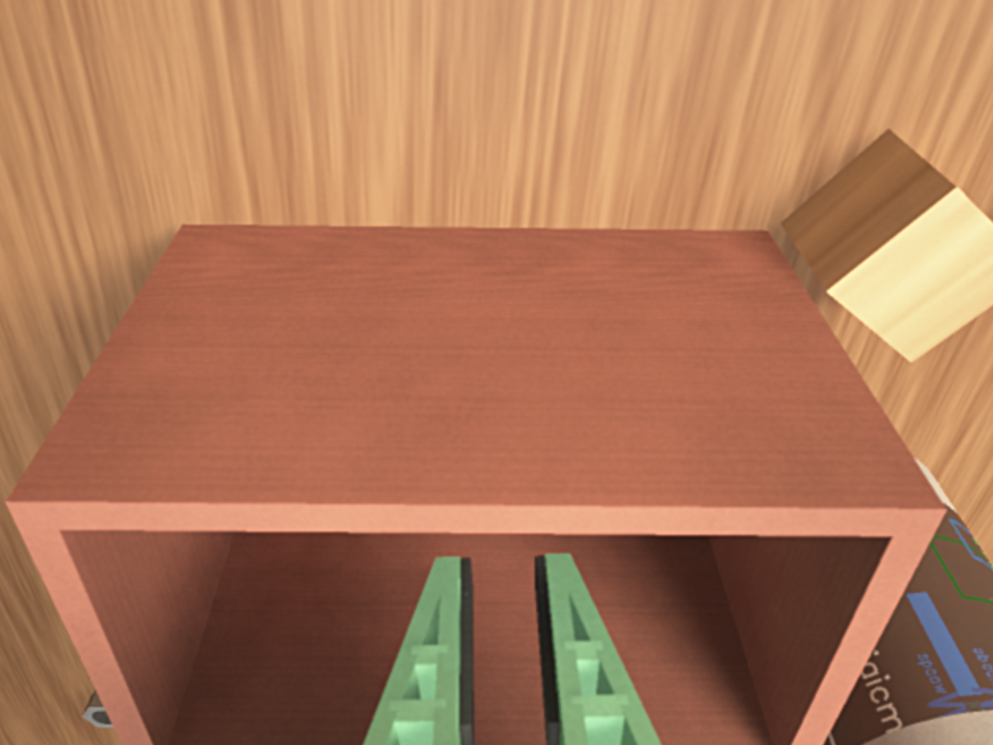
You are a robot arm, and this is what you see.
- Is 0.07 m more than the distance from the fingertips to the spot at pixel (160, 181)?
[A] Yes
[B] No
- B
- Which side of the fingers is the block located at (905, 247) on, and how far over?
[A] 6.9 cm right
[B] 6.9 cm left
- A
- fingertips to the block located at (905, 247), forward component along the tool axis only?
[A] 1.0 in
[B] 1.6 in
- B
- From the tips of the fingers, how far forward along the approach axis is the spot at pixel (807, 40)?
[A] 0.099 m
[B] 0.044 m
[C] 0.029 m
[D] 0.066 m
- D
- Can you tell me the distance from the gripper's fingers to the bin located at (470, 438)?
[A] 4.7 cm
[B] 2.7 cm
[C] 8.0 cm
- B
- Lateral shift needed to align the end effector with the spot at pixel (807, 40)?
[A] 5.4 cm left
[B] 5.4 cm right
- B
